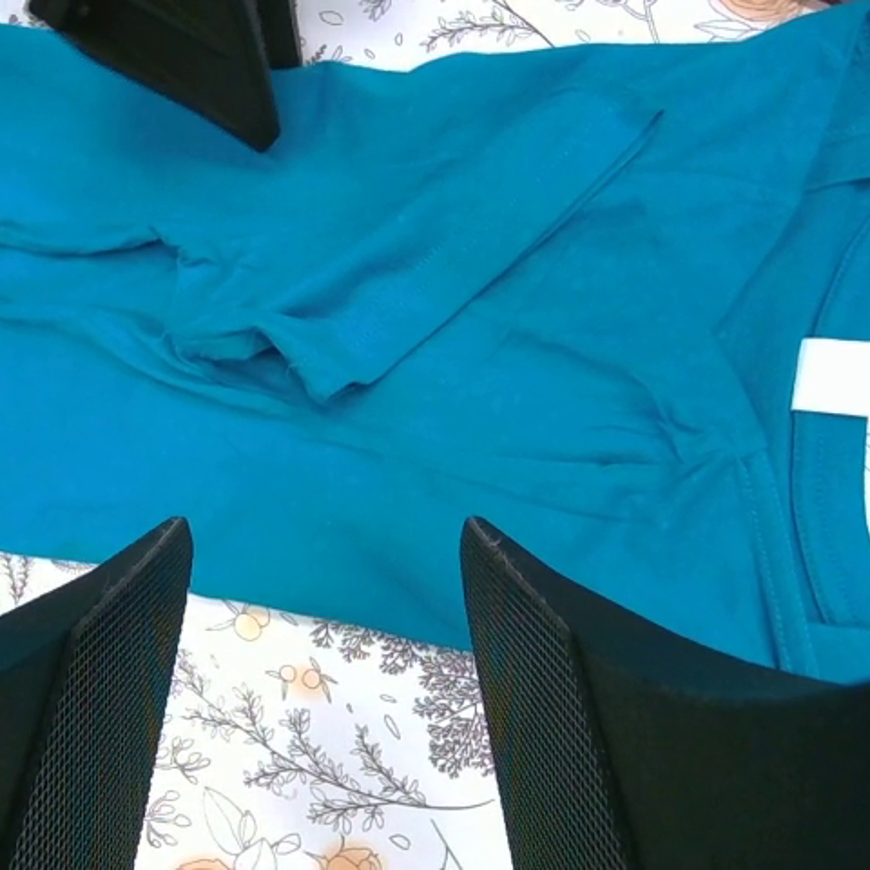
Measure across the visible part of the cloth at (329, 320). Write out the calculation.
Real size: about 21.4 cm
Endpoints: (329, 66), (329, 617)
Size in pixels = 617 - 66 = 551 px
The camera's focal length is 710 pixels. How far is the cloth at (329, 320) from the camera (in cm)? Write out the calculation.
Depth = focal length * real size / size in pixels = 710 * 21.4 / 551 = 27.6 cm
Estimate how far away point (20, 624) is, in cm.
8.9
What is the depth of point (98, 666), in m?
0.09
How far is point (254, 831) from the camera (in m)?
0.26
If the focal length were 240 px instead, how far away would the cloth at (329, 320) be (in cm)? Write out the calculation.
Depth = focal length * real size / size in pixels = 240 * 21.4 / 551 = 9.3 cm
